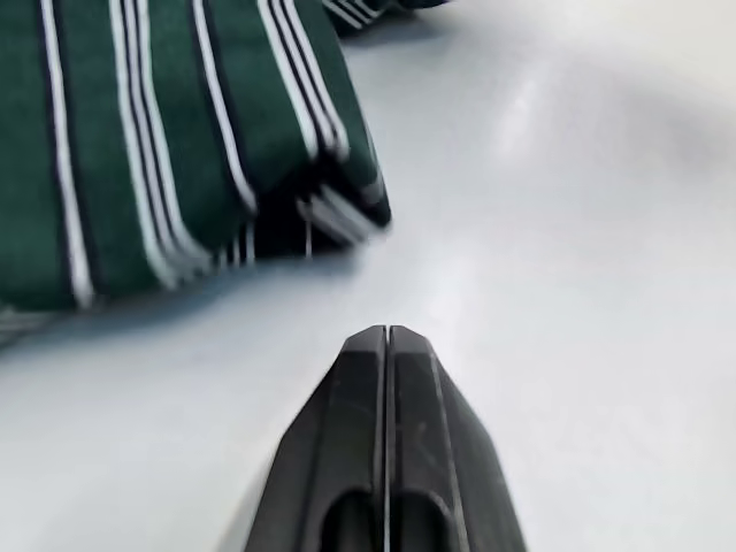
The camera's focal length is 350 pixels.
<question>How far from the camera would you say point 66,227 is in inches? Leave out the unit.</question>
<answer>3.5</answer>
<question>From this vantage point, how far off is point 378,200 in inches? Leave out the unit.</question>
<answer>4.5</answer>
<question>Need to know the nearer one: point 314,107 or point 370,276.</question>
<answer>point 314,107</answer>
<question>Tell me the distance from the viewpoint to point 259,262. Use inches. Leave out the unit.</question>
<answer>4.7</answer>
